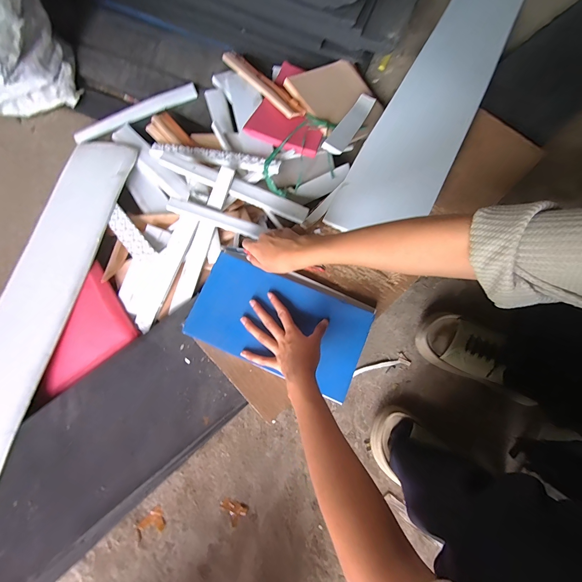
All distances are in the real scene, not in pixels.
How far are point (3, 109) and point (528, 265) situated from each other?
3.351 ft

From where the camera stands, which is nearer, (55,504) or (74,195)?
(55,504)

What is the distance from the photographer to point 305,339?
1.420 feet

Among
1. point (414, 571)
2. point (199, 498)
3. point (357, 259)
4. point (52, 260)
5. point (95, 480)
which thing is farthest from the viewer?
point (52, 260)

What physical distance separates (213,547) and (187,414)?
0.23 m

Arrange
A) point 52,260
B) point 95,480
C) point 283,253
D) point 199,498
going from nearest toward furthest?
point 283,253 < point 95,480 < point 199,498 < point 52,260

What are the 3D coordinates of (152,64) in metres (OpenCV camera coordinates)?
(-0.322, -0.527, 0.677)

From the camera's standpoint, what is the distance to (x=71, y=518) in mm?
440

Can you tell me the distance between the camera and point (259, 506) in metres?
0.50

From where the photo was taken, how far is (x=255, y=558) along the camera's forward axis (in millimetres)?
481

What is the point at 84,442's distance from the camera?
1.535 feet

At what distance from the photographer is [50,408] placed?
1.601 feet

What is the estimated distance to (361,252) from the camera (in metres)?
0.34

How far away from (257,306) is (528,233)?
0.35m

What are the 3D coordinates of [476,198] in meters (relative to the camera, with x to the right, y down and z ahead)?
(0.390, -0.194, 0.612)

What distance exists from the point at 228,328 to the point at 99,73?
701 millimetres

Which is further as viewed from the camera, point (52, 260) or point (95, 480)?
point (52, 260)

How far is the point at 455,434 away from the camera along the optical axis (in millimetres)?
534

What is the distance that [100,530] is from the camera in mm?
445

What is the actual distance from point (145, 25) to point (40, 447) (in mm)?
958

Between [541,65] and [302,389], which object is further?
[541,65]

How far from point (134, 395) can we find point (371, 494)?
16.24 inches

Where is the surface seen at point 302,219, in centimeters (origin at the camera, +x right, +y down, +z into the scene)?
(2.2, -13.1, 53.6)
